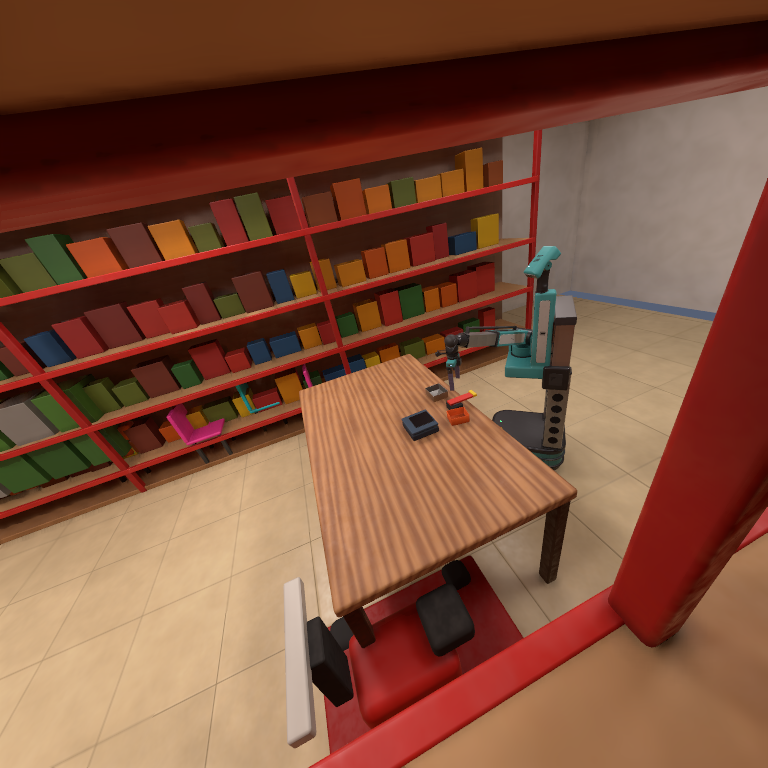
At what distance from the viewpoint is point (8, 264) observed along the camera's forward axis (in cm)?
226.8

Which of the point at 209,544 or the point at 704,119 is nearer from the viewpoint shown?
the point at 209,544

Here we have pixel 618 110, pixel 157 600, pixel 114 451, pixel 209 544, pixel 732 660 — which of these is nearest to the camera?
pixel 618 110

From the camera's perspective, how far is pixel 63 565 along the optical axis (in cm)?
248.8

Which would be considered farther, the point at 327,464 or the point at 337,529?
the point at 327,464

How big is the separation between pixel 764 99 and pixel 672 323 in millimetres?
2362

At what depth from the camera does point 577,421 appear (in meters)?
2.722

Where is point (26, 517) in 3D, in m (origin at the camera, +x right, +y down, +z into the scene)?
(-3.818, 1.426, 3.052)

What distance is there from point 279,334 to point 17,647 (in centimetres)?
311.3

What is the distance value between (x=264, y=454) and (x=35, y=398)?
1991mm

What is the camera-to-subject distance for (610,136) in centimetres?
438.4

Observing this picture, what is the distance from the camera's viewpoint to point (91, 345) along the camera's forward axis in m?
2.621

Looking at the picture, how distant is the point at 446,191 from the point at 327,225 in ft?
4.653

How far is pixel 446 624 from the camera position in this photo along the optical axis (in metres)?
1.188

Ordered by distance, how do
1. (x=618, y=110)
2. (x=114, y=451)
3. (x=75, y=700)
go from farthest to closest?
(x=114, y=451) > (x=75, y=700) > (x=618, y=110)

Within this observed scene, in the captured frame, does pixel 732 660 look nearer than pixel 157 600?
Yes

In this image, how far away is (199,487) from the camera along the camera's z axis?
2998 millimetres

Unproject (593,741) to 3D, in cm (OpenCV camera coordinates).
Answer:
(23.0, 39.3, 31.4)

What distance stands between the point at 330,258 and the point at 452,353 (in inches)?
93.33

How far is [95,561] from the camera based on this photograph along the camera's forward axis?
245.6 cm

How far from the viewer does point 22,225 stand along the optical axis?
0.264 feet

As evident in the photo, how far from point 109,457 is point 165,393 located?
0.783 meters

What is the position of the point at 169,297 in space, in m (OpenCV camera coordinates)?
(-2.228, -0.899, 2.969)
